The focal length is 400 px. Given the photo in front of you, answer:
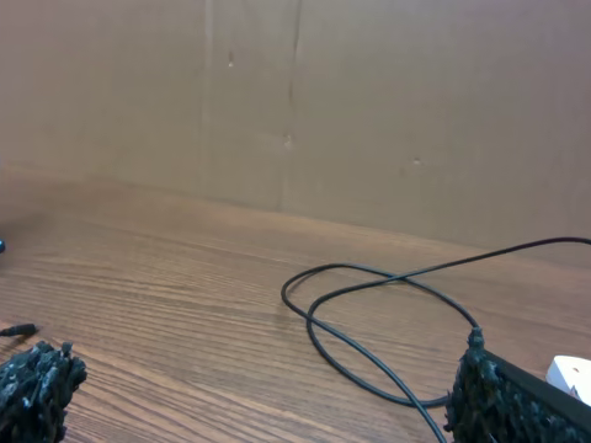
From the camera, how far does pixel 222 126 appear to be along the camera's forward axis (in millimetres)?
639

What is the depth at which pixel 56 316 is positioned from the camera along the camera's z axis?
0.374 meters

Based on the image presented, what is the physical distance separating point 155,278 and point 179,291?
37 mm

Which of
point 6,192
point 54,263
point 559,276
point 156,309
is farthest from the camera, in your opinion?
point 6,192

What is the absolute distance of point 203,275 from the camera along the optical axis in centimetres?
46.9

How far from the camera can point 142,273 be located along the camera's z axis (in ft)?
1.504

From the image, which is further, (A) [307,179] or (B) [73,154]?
(B) [73,154]

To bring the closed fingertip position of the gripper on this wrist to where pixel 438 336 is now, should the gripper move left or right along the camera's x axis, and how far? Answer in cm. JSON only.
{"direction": "right", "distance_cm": 15.0}

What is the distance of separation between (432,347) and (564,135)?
0.344m

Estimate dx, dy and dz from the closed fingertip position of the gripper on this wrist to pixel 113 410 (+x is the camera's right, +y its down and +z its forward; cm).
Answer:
(-12.9, 10.8, 19.5)

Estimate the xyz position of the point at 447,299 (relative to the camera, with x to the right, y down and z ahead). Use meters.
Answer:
(0.173, 0.089, 0.469)

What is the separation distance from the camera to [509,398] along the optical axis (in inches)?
3.10

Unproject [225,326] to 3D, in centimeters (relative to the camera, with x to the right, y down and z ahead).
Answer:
(-6.9, 10.4, 39.0)

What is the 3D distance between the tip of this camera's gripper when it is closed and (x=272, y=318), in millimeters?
323

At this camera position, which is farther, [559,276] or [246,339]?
[559,276]

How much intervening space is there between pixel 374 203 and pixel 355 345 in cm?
29.3

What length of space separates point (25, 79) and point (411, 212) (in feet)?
2.362

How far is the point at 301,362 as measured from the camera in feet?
1.172

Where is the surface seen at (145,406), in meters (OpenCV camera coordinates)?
(-0.114, 0.142, 0.297)

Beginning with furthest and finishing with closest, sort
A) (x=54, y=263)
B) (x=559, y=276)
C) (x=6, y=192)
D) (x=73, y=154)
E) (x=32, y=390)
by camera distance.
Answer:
1. (x=73, y=154)
2. (x=6, y=192)
3. (x=559, y=276)
4. (x=54, y=263)
5. (x=32, y=390)

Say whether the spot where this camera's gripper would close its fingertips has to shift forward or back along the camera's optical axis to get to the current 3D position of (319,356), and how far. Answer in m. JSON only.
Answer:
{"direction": "forward", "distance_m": 0.273}

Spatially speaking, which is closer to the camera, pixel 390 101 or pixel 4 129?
pixel 390 101

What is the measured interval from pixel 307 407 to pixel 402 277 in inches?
9.33

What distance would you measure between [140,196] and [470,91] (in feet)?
1.731

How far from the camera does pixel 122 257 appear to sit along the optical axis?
48.5 centimetres

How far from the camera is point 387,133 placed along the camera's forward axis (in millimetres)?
584

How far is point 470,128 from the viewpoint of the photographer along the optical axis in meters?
0.557
